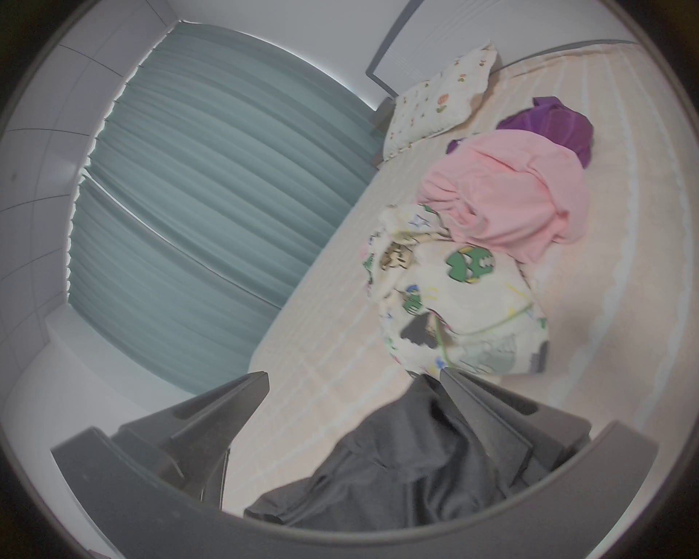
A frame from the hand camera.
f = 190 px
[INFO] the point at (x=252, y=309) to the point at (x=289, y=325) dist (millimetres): 866
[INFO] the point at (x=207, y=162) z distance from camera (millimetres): 1013
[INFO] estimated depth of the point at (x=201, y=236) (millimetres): 1177
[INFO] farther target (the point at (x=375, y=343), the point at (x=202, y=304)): point at (x=202, y=304)
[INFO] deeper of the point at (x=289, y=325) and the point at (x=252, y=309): point at (x=252, y=309)
